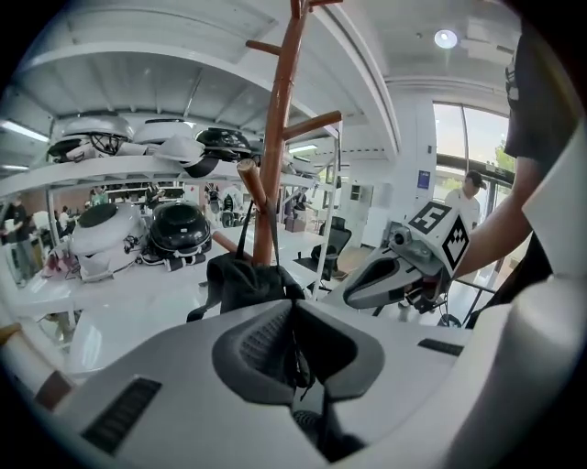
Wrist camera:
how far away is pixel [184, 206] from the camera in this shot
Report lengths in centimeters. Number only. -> 62
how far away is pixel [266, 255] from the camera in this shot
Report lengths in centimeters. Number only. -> 24
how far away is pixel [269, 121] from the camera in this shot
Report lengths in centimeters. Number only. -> 17
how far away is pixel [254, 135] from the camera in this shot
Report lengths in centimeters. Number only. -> 111
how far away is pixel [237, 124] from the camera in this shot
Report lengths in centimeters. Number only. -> 92
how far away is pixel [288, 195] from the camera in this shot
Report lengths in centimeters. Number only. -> 159
